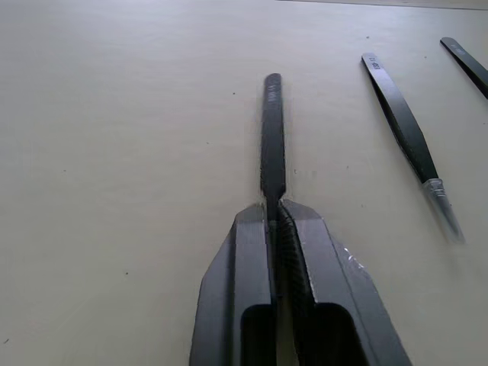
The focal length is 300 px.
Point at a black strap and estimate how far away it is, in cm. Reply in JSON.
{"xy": [406, 129], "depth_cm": 13.2}
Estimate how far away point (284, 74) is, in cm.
16.4
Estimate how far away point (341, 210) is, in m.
0.11
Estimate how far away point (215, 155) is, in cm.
12.3
